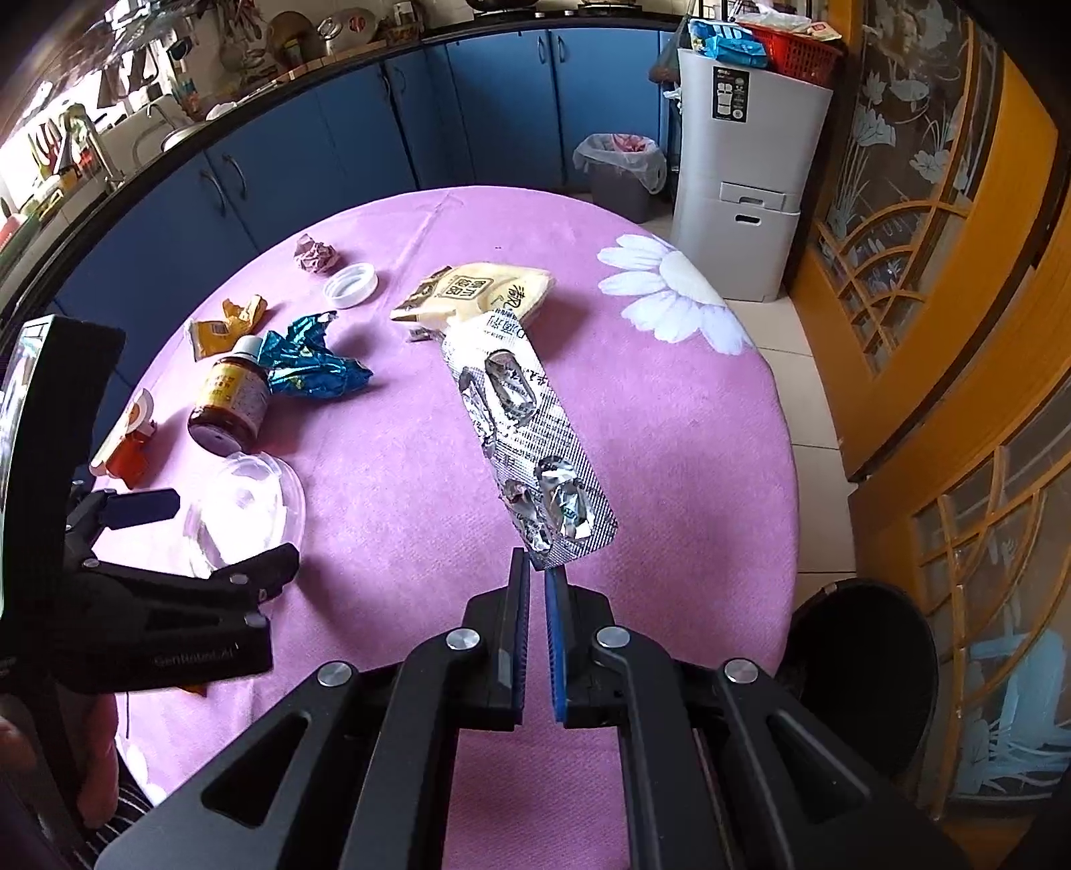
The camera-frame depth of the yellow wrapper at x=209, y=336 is nine inches.
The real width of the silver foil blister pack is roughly one inch.
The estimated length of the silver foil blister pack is three inches.
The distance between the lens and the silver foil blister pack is four inches.
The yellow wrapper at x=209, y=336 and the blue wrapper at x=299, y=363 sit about five inches from each other.
